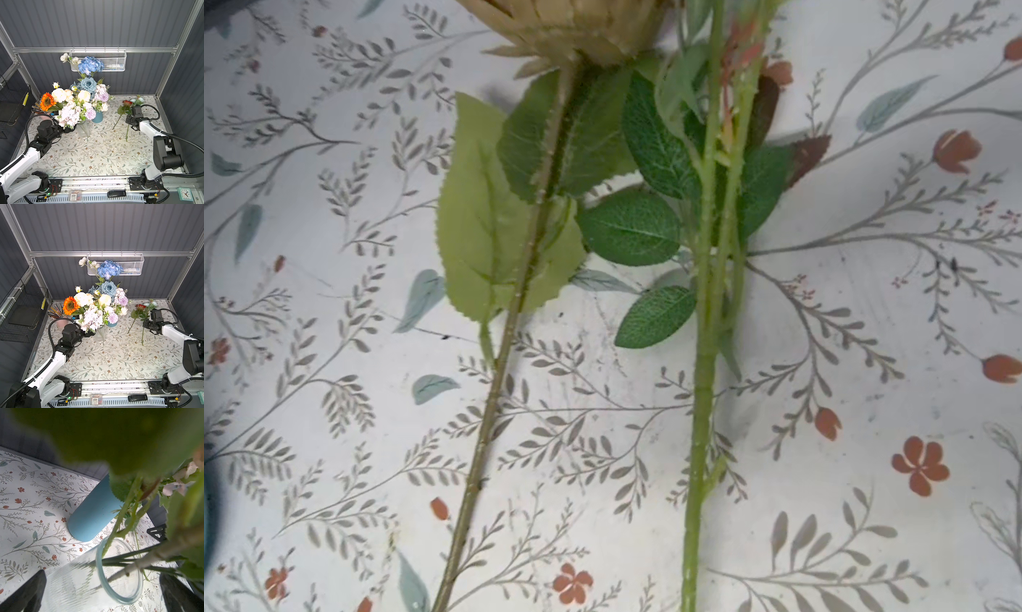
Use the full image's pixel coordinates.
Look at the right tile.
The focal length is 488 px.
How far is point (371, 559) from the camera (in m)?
0.204
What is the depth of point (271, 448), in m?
0.226
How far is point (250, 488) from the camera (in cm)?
22.5
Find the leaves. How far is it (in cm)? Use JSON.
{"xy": [634, 227], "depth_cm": 18.9}
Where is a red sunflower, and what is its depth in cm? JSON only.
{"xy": [568, 7], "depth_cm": 15.9}
